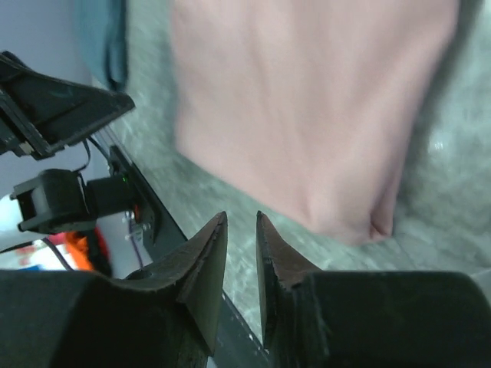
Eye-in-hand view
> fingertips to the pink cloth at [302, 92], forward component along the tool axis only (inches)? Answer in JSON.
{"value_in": 3.0}
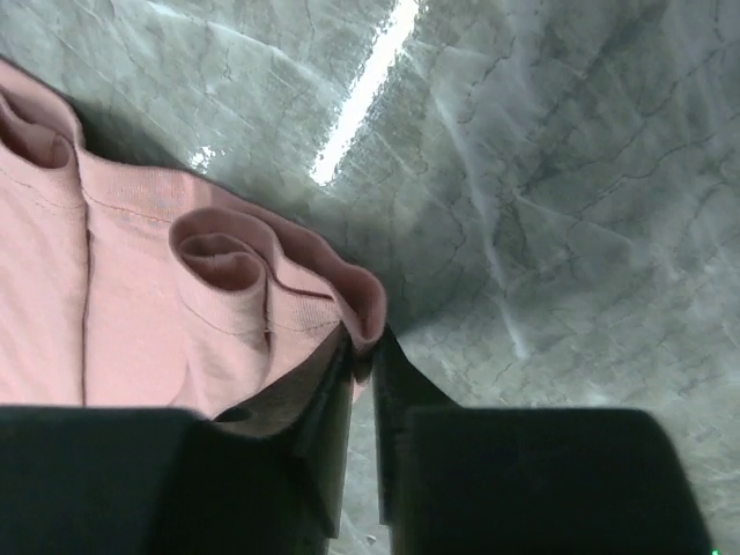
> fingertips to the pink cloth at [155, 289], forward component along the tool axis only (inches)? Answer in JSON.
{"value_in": 1.0}
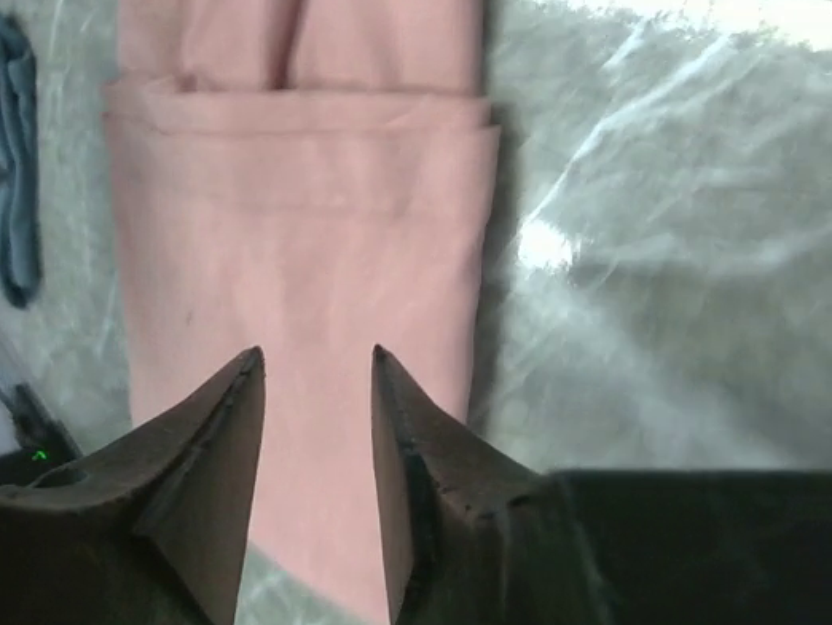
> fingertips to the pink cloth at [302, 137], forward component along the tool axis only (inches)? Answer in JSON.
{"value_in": 3.7}
